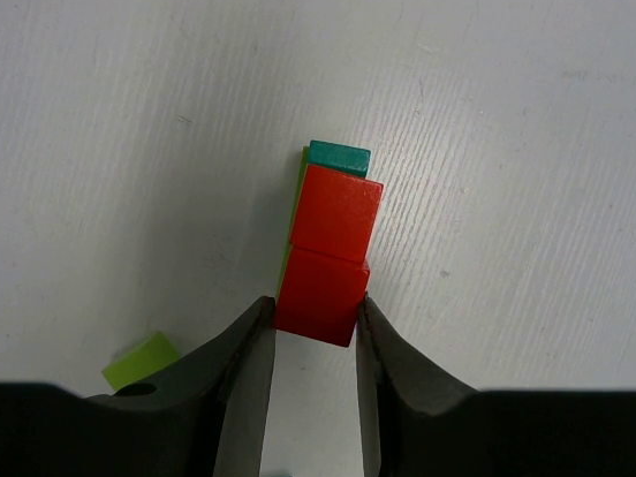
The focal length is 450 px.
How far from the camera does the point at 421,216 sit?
0.757 feet

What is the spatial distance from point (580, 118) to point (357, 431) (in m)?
0.202

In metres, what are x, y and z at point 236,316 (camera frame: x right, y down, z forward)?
(-0.042, 0.041, 0.235)

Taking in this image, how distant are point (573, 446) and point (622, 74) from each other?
25.6 centimetres

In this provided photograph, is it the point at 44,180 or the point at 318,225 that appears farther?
the point at 44,180

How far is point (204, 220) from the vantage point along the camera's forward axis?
0.230 m

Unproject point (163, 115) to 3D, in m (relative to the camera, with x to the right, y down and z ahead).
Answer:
(-0.075, -0.059, 0.224)

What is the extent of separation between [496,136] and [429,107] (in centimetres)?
3.7

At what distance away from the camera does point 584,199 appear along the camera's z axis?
23.1cm

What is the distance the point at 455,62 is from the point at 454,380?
7.35 inches

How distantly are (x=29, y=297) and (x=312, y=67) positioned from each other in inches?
7.25

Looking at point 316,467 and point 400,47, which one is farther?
point 316,467

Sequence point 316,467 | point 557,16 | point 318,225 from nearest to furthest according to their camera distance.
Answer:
point 318,225
point 557,16
point 316,467

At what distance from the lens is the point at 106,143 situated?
0.225 meters

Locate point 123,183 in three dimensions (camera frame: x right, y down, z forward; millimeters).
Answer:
(-96, -27, 227)

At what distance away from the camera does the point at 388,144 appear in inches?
8.92

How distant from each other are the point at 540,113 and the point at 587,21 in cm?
4.9

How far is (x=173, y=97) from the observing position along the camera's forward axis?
0.733 ft

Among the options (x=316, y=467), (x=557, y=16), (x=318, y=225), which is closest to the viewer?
(x=318, y=225)

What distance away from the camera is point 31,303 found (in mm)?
233

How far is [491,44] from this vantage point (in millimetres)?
222

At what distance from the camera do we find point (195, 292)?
23.3cm
